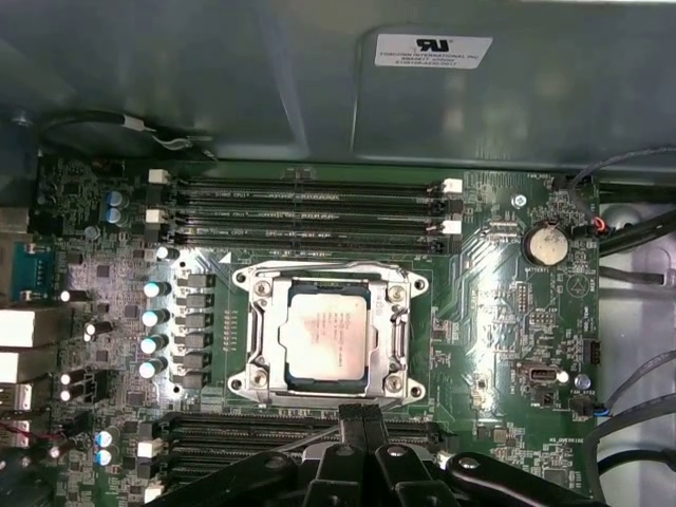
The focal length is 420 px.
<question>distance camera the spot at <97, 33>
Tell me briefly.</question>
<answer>Approximately 11.6 centimetres.</answer>
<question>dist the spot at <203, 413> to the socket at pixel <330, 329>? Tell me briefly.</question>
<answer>It's about 8.1 centimetres.</answer>
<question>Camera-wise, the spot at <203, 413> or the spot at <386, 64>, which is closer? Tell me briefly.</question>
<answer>That's the spot at <386, 64>.</answer>
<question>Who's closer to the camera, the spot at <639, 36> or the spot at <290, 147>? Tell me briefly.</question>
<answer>I'd say the spot at <639, 36>.</answer>
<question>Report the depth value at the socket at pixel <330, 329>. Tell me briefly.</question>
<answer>Its depth is about 21.2 centimetres.</answer>
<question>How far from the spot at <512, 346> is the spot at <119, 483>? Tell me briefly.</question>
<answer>About 21.8 centimetres, straight-line.</answer>
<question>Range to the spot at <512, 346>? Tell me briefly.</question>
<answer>Close to 22.0 centimetres.</answer>
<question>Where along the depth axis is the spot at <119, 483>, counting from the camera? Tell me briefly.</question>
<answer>Somewhere near 21.7 centimetres.</answer>
